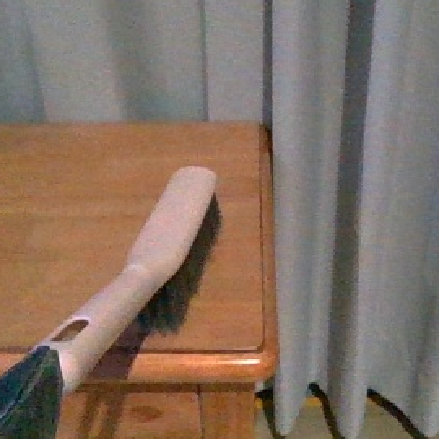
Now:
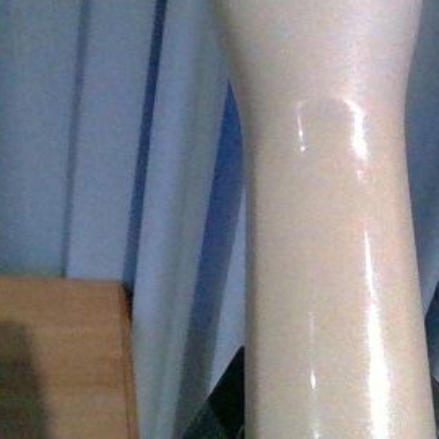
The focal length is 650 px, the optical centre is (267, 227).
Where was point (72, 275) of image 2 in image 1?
[213, 119]
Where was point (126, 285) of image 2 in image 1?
[265, 124]
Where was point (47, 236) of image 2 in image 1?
[186, 77]
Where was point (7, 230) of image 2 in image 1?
[147, 73]
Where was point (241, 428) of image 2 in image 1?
on the gripper
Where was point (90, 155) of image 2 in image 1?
out of view
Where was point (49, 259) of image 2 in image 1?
[190, 102]
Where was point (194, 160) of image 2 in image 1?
out of view
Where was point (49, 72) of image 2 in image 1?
out of view
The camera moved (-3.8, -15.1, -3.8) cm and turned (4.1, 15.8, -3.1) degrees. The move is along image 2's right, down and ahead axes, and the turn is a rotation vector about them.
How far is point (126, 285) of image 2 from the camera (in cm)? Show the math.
Same point in image 1: (265, 124)
Lens distortion: small
Without the rotation = (265, 124) rotated by (-4.1, -15.8, 3.1) degrees = (86, 164)
Parallax in y = 164 - 285 = -121 px
Pixels from centre = 164 - 227 = -63 px
Depth = (focal length · move down - pixels from centre · move ahead) / parallax = (650 · (-15.1) - (-63) · (-3.8)) / (-121) = (-9815 - 239.4) / (-121) = -10054.4 / (-121) = 83.1 cm
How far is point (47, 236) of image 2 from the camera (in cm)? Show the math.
Same point in image 1: (186, 77)
Lens distortion: small
Without the rotation = (186, 77) rotated by (-4.1, -15.8, 3.1) degrees = (3, 107)
Parallax in y = 107 - 236 = -129 px
Pixels from centre = 107 - 227 = -120 px
Depth = (focal length · move down - pixels from centre · move ahead) / parallax = (650 · (-15.1) - (-120) · (-3.8)) / (-129) = (-9815 - 456) / (-129) = -10271 / (-129) = 79.6 cm
